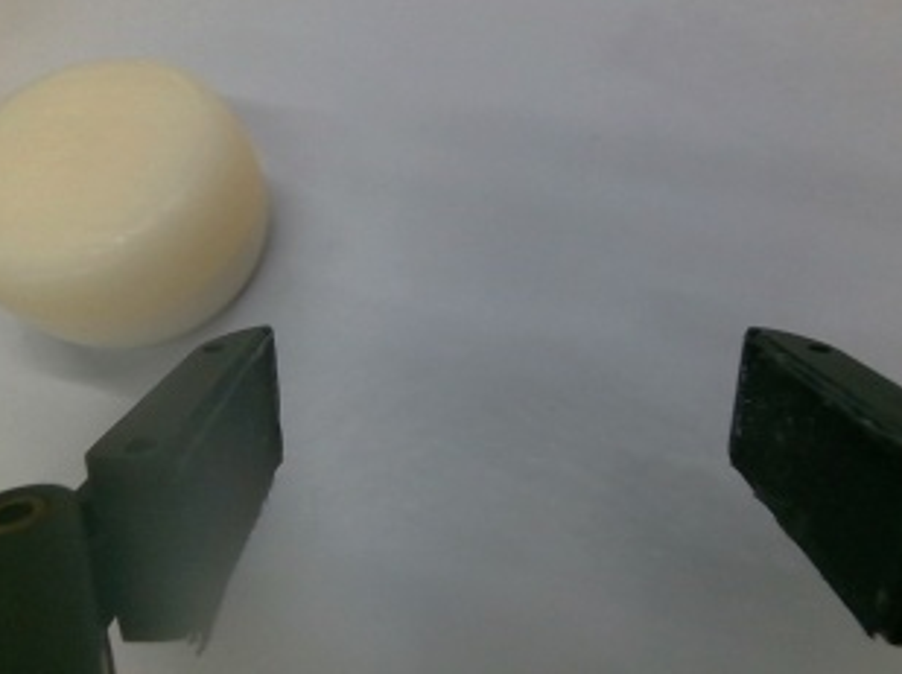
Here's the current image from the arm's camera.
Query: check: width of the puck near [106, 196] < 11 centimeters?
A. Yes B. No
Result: A.
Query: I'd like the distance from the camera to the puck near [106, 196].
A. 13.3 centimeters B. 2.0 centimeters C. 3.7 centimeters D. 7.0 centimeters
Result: A.
